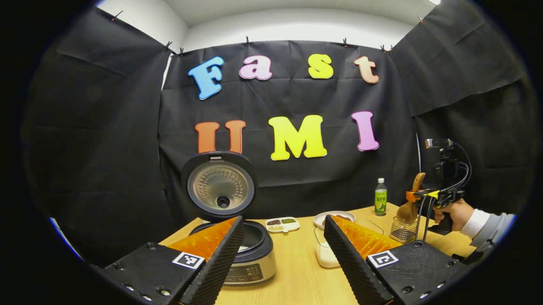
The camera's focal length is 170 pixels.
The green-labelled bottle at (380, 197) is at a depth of 0.670 m.
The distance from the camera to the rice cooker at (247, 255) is 0.306 m.
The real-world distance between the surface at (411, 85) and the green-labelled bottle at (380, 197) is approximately 1.000 m.
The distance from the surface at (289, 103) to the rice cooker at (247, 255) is 0.967 m.
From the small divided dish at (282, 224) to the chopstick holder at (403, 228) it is 0.542 m.
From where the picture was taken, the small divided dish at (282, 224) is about 0.752 m away.
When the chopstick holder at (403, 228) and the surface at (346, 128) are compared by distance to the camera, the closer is the chopstick holder at (403, 228).
